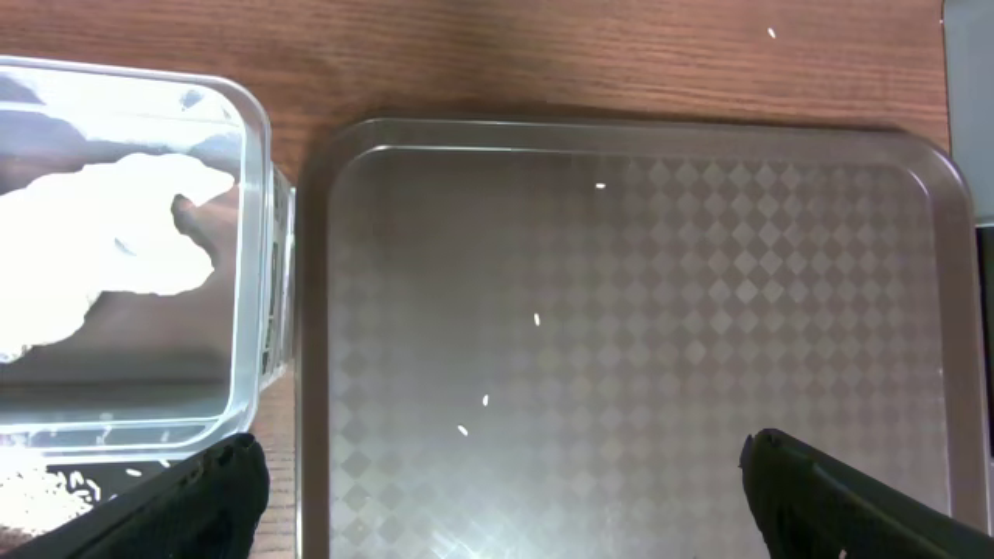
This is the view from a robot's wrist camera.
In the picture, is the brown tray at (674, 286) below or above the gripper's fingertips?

above

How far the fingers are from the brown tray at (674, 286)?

23.2cm

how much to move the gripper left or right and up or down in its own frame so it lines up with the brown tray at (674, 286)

right: 10.4cm; down: 6.3cm

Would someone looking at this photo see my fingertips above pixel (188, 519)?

yes

